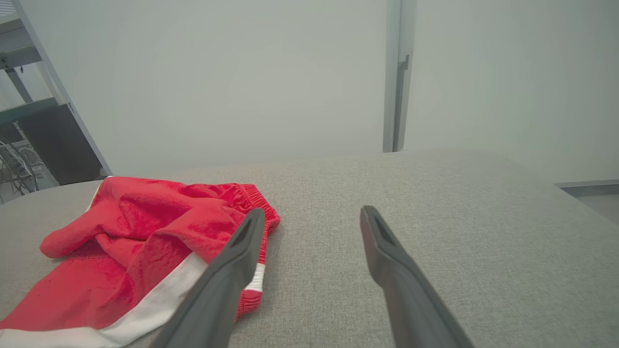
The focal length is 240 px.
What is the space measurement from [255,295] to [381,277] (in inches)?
4.92

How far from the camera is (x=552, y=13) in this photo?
55.0 cm

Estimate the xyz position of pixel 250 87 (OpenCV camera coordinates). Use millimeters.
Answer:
(-170, -302, 677)

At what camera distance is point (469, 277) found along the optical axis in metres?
0.202

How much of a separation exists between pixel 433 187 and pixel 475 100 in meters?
0.532

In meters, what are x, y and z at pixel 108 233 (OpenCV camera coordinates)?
(-0.207, 0.042, 0.240)

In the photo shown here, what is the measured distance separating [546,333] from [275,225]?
0.782ft

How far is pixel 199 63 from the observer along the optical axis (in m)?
0.650

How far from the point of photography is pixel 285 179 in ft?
1.252

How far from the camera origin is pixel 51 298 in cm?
21.3

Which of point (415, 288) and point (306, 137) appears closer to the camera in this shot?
point (415, 288)

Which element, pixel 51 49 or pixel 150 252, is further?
pixel 51 49

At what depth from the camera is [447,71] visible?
2.090 ft

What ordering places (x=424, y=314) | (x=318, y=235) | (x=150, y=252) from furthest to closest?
(x=318, y=235), (x=150, y=252), (x=424, y=314)

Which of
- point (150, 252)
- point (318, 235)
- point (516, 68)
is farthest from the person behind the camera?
point (516, 68)

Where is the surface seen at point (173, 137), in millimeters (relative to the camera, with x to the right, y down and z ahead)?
(-443, -180, 767)

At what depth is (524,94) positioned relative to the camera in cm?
65.5

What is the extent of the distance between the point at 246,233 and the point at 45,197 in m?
0.621

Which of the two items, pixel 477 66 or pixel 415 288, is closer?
pixel 415 288

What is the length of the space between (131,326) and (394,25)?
757 millimetres

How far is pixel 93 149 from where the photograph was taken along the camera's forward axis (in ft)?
2.551

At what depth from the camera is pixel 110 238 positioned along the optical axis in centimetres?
24.4

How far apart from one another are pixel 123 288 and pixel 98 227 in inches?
3.74
